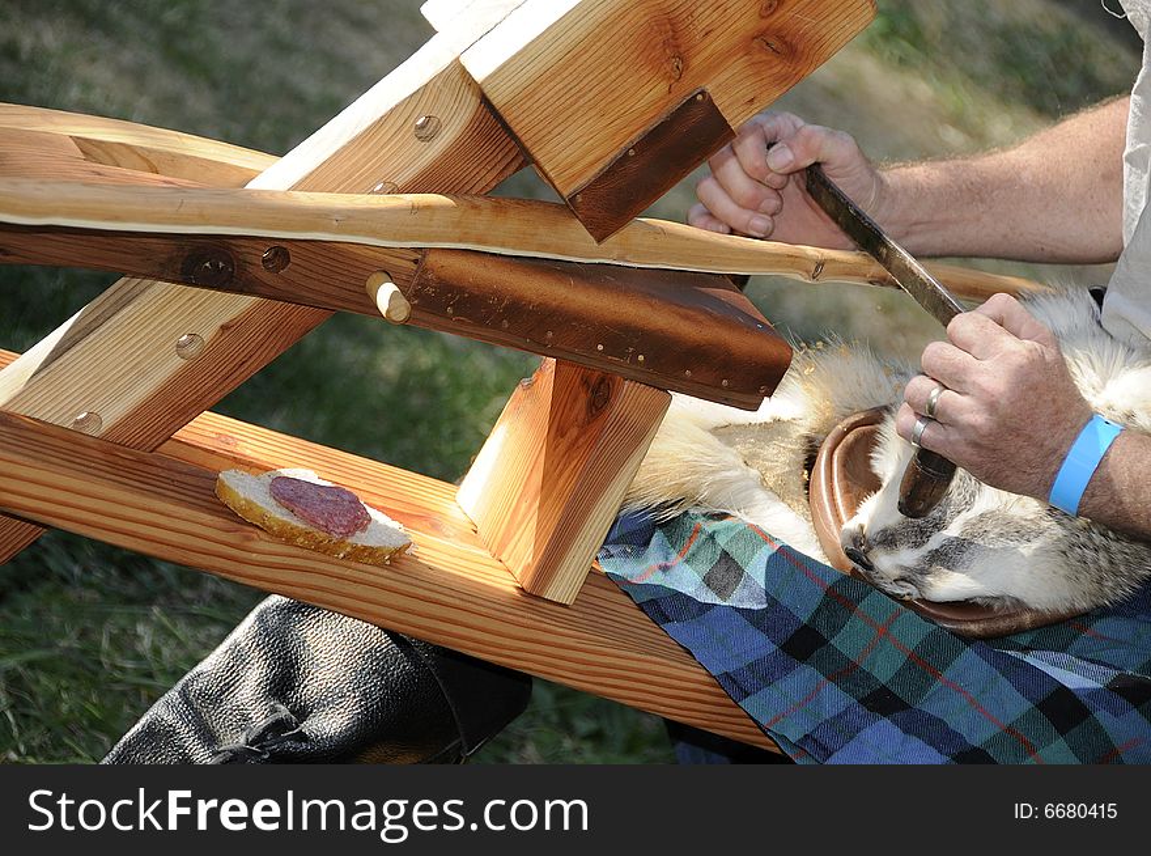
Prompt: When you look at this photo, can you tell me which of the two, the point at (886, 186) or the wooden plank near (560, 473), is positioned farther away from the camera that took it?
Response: The point at (886, 186) sits farther back.

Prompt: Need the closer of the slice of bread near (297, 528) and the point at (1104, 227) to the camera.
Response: Closer: the slice of bread near (297, 528)

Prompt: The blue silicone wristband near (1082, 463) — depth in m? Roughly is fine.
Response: Somewhere near 1.3m.

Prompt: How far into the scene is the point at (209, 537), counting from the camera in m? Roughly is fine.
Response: It's roughly 1.1m from the lens.

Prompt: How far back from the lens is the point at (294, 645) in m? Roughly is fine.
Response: Roughly 1.4m.

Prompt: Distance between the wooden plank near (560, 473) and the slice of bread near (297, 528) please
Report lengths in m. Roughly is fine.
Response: Just about 0.2m.

